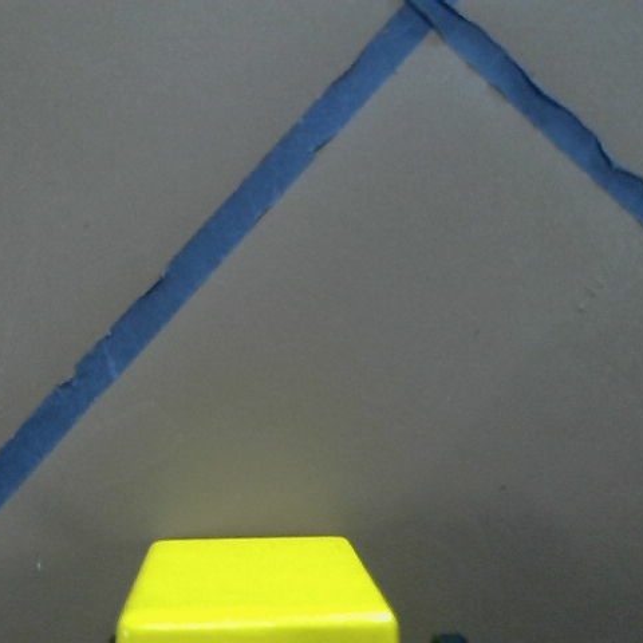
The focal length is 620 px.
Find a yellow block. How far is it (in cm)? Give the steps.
Pixel: (257, 590)
Endpoints: (130, 589), (379, 589)
Span in pixels = 379 − 130 = 249 px
Physical span ≈ 5.0 cm
Distance = focal length × physical span ÷ span in pixels = 620 × 5.0 ÷ 249 = 12.4 cm
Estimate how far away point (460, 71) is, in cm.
16.3
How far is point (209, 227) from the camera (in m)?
0.159
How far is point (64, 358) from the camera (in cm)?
15.6
